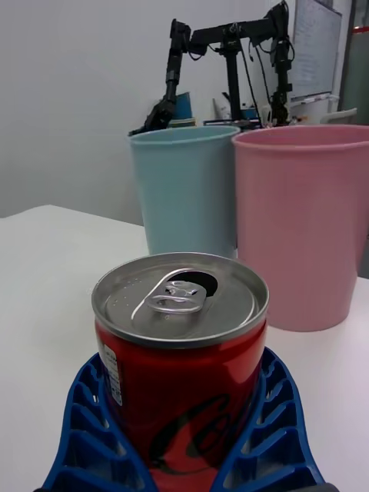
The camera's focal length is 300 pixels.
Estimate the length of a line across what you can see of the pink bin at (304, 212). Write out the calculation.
Physical size: about 26.5 cm
Opposite edges: (300, 126), (300, 330)
Apparent size = 330 - 126 = 204 px
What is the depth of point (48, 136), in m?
1.44
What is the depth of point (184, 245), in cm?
44.0
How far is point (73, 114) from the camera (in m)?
1.52
